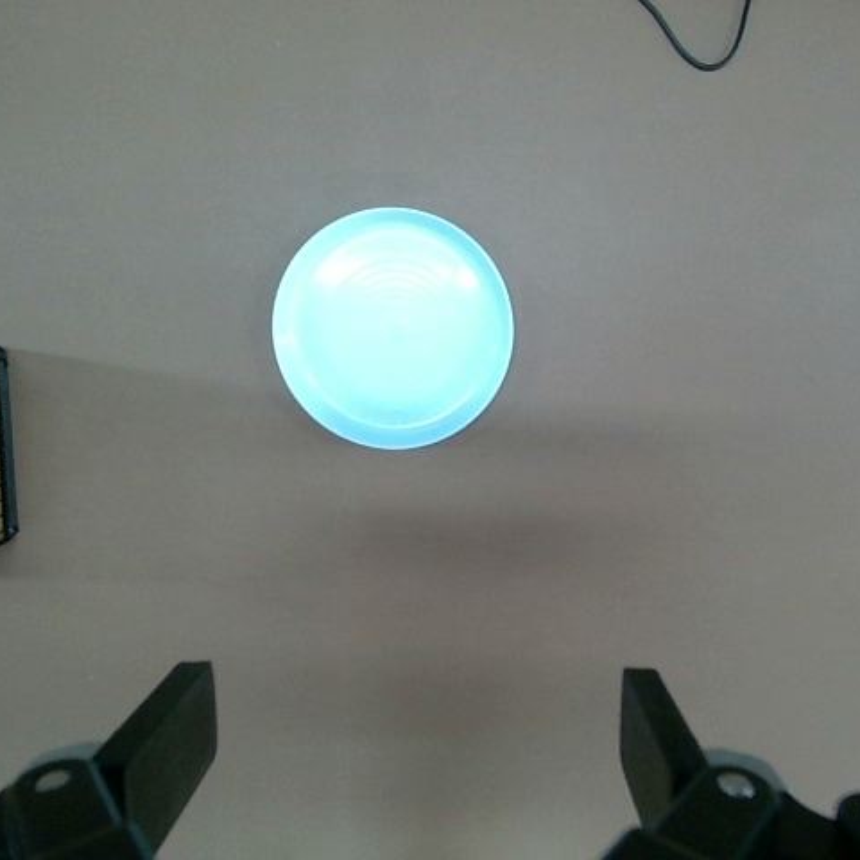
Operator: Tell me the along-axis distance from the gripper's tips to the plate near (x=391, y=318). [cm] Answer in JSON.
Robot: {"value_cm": 40.0}
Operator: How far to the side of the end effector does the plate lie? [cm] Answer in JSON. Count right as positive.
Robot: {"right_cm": -4.8}
